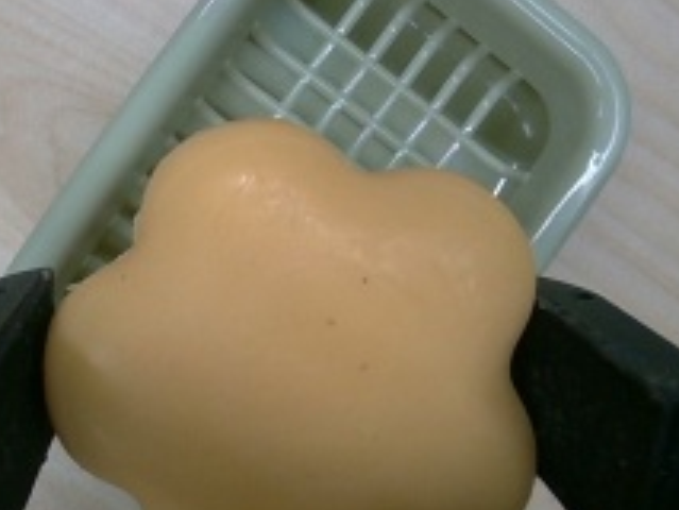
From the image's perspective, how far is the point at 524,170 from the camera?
0.167 m

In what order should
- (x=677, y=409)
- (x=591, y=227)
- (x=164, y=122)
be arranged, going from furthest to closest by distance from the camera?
(x=591, y=227)
(x=164, y=122)
(x=677, y=409)

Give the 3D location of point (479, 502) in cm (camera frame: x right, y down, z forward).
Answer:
(1.6, 2.8, 8.3)

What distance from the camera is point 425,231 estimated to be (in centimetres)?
8.4

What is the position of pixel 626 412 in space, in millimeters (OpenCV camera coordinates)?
(29, 16, 77)

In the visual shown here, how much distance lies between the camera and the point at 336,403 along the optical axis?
0.078 m

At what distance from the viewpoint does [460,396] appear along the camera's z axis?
0.083 meters

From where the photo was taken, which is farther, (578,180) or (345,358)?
(578,180)

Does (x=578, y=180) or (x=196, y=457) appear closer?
(x=196, y=457)

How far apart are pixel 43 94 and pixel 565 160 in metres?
0.116

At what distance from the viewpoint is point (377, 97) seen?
16.0cm

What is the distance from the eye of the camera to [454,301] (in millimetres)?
83

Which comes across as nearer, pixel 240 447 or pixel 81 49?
pixel 240 447

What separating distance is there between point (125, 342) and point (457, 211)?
42 millimetres

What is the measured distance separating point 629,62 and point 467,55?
0.175 feet

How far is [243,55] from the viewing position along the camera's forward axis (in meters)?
0.155

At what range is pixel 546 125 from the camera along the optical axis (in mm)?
160

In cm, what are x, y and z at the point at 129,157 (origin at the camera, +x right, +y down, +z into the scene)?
(-4.3, -2.0, 13.6)

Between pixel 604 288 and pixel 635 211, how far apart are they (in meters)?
0.021

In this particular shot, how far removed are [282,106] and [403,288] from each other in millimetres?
86

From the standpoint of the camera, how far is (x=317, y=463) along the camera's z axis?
7.8cm

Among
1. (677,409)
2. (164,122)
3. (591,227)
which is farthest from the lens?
(591,227)

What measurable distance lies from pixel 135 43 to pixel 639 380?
130 millimetres
